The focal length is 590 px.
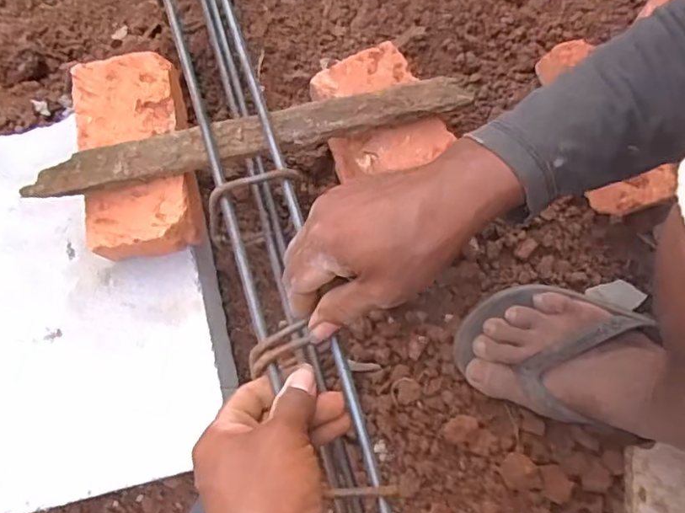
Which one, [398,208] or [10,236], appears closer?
[398,208]

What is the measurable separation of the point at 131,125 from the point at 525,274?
1.208 ft

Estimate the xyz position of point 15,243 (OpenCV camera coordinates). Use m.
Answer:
(-0.263, -0.011, 0.480)

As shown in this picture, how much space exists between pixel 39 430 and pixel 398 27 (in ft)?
1.598

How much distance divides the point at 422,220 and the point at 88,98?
298mm

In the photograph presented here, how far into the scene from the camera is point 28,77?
666 millimetres

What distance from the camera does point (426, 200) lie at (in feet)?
1.050

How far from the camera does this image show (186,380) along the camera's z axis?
1.510 feet

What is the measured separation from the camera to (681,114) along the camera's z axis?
0.316 meters

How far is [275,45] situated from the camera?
0.626 m

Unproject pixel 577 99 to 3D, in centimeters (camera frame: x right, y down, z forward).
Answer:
(12.9, -8.6, 32.1)

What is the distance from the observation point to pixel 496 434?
1.780ft

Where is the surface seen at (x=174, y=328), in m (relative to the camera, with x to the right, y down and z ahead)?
(-0.130, 0.056, 0.466)

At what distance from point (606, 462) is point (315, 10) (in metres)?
0.545

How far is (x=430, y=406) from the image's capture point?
1.796ft

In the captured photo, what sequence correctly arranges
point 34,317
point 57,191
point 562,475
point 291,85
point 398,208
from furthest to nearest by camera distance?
point 291,85 → point 562,475 → point 34,317 → point 57,191 → point 398,208

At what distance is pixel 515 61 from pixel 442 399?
331 mm

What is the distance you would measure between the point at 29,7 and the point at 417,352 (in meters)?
0.715

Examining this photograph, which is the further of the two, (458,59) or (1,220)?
(458,59)

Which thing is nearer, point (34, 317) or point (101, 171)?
point (101, 171)

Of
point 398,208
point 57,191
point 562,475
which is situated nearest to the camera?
point 398,208

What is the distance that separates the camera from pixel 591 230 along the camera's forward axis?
546 mm

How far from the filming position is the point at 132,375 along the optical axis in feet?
1.525
